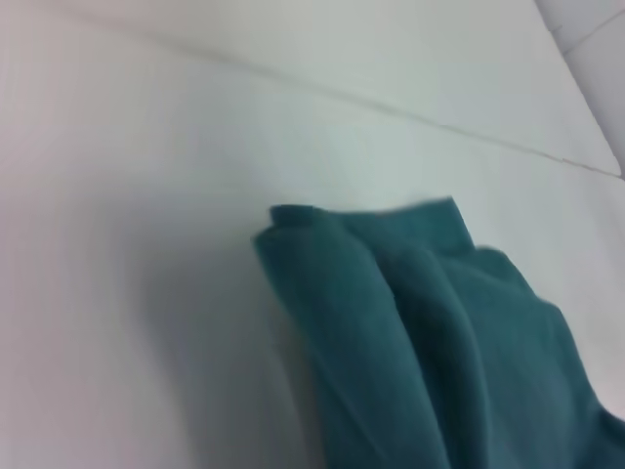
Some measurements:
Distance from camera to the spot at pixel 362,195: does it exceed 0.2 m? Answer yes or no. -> Yes.
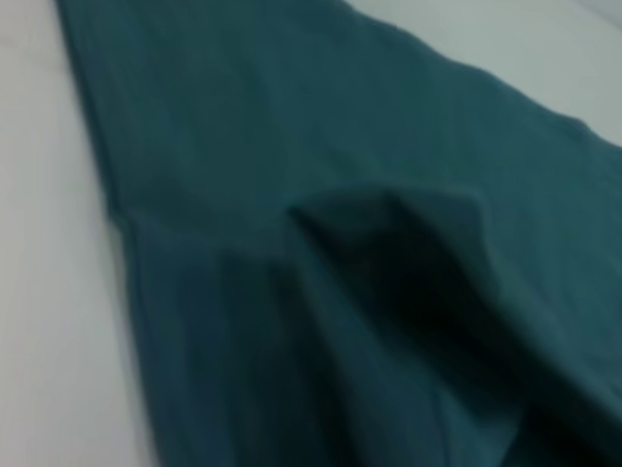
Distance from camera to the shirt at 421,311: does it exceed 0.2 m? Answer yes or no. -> Yes.
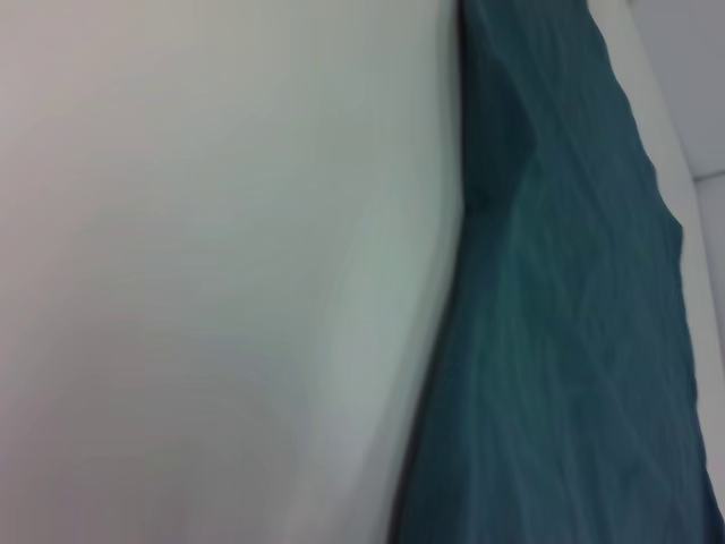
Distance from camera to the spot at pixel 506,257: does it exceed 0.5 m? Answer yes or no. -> No.
